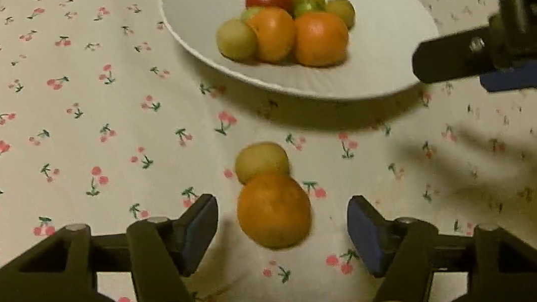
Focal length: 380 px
(1) Treating the image as a 2D array with row 0 at the bottom, is the orange seen at [272, 204] in a lower-numbered row than the yellow-green round fruit seen at [236, 38]?
Solution: yes
(2) If the image were displayed upside down on a monitor, which of the yellow-green round fruit seen at [236, 38] or the orange seen at [272, 204] would a viewer see further up the screen?
Solution: the orange
